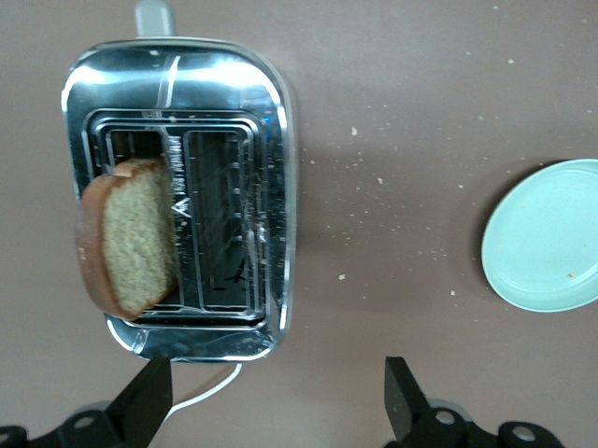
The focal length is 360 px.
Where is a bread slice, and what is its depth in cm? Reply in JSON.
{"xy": [125, 229], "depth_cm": 23.4}
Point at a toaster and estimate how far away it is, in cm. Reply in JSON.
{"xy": [202, 105], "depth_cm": 22.9}
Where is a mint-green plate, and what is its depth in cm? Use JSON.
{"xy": [540, 235], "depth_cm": 45.1}
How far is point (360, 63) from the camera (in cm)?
38.8
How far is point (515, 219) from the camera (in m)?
0.442
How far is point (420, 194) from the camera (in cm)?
43.8
